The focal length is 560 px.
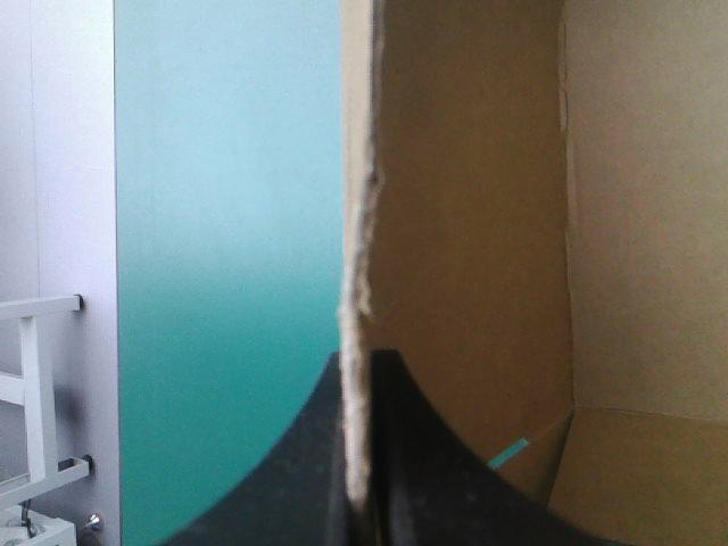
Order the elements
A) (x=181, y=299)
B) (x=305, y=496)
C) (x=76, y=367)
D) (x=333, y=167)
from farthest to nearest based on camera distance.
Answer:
1. (x=76, y=367)
2. (x=181, y=299)
3. (x=333, y=167)
4. (x=305, y=496)

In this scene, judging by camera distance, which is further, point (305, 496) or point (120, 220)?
point (120, 220)

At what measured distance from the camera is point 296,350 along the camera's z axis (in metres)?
0.413

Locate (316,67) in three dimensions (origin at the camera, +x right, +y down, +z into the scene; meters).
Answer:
(-0.029, -0.123, 0.390)

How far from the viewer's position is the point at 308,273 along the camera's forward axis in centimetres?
40.3

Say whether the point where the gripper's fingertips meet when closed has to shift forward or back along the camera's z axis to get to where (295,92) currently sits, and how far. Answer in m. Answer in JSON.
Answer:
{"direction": "forward", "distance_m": 0.281}

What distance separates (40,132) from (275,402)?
1.930 metres

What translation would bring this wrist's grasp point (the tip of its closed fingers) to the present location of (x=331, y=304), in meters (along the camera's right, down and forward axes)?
(-0.021, 0.010, 0.273)

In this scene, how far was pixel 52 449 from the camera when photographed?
1775mm

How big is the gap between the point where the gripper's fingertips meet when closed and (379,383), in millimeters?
21

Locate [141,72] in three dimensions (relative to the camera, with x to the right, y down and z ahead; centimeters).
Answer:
(-18.9, -15.0, 49.3)

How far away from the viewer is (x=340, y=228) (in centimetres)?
38.6

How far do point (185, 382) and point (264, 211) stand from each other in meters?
0.172

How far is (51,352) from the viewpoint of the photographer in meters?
1.923

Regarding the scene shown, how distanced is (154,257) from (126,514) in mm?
250

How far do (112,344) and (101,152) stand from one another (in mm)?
600

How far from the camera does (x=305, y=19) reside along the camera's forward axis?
1.290 ft

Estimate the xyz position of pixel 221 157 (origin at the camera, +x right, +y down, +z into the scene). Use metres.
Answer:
(-0.109, -0.069, 0.445)

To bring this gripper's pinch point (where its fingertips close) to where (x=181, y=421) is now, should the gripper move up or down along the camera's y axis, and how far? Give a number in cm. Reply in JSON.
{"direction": "down", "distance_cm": 12.1}

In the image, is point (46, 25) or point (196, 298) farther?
point (46, 25)

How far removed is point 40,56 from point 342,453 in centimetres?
227.0

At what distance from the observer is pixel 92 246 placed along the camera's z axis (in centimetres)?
182.9

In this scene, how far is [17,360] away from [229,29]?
200.8 centimetres

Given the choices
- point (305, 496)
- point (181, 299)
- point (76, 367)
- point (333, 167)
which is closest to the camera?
point (305, 496)

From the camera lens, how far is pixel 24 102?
2017 mm

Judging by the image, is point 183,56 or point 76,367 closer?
point 183,56

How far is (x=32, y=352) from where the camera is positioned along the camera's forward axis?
1.815m
